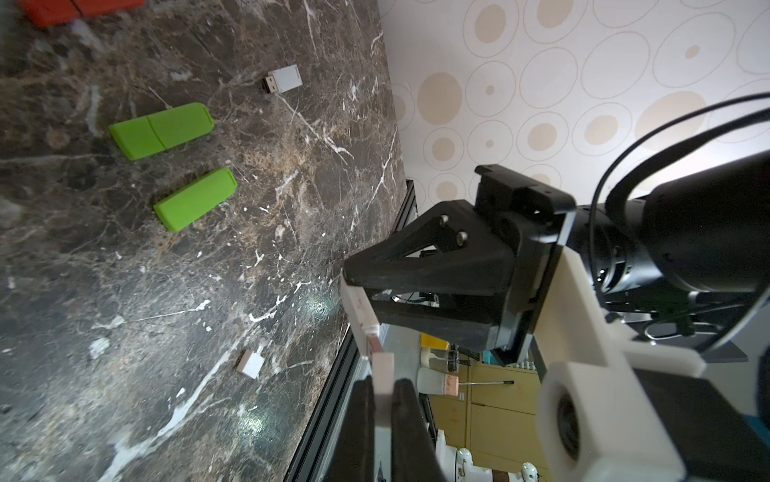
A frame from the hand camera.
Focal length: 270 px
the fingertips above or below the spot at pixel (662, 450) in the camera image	Above
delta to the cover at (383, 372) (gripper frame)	1 millimeter to the right; 8 millimeters up; 1 millimeter forward
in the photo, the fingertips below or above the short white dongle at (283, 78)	Below
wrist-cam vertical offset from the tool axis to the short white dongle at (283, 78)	101 millimeters up
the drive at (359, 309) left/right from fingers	10 millimeters to the left
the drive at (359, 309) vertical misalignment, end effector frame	3 millimeters up
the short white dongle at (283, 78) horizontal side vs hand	Left
